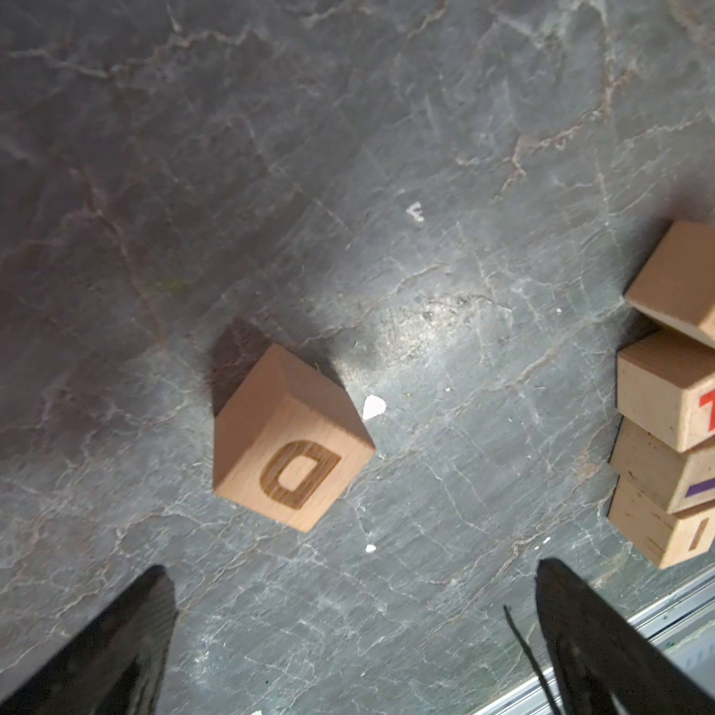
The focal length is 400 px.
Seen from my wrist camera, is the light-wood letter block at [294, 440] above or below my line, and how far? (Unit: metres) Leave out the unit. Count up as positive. +0.028
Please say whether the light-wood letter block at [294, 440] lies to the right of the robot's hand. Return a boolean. False
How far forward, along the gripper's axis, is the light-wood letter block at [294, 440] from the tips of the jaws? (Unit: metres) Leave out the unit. 0.014
